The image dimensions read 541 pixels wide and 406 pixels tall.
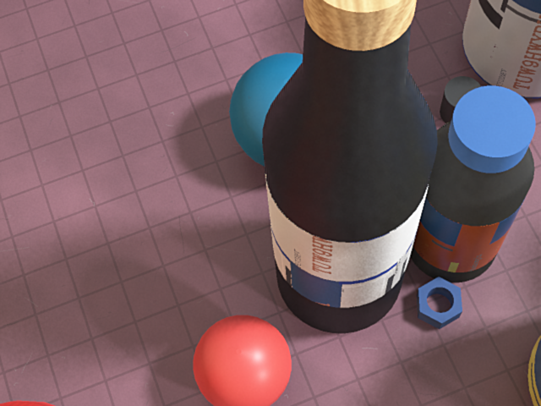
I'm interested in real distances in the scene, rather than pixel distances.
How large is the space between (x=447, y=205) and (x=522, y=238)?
95mm

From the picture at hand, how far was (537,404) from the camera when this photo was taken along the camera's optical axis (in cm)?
40.9

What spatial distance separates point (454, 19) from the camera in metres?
0.504

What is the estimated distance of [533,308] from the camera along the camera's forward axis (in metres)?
0.437

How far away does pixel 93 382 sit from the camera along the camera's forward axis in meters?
0.432

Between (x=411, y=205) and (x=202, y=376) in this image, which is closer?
(x=411, y=205)

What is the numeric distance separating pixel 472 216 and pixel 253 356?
10.6cm

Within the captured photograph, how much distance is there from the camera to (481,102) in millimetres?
349

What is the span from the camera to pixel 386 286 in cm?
39.3

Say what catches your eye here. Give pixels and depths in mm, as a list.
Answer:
- nut (445, 291): 436 mm
- ball (242, 362): 390 mm

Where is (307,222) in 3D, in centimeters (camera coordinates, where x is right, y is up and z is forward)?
(1.3, -0.7, 32.6)

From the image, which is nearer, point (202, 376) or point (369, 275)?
point (369, 275)

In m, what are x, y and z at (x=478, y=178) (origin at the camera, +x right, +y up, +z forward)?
(0.079, 0.009, 0.357)

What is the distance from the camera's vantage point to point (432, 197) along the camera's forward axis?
14.94 inches

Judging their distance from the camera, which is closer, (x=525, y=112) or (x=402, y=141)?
(x=402, y=141)

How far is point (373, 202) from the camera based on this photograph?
306mm

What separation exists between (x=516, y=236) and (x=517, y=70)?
80 mm

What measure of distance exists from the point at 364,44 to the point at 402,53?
2.0 cm
